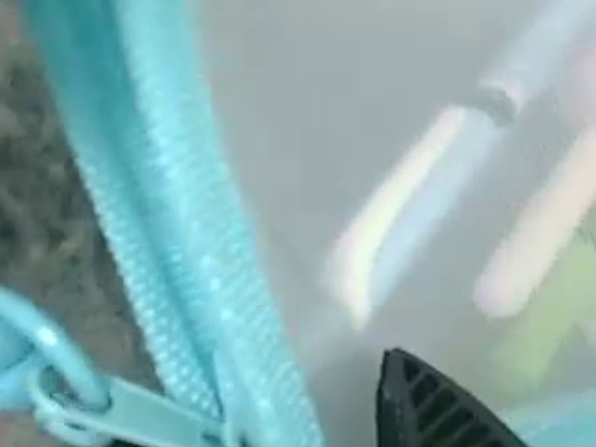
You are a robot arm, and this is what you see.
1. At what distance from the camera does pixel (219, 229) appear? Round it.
approx. 11 centimeters
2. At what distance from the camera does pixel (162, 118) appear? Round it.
approx. 11 centimeters
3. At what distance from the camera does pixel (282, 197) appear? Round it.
approx. 19 centimeters
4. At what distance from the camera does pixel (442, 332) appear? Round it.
approx. 19 centimeters
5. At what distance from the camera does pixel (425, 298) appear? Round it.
approx. 19 centimeters
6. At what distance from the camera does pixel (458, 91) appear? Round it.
approx. 21 centimeters
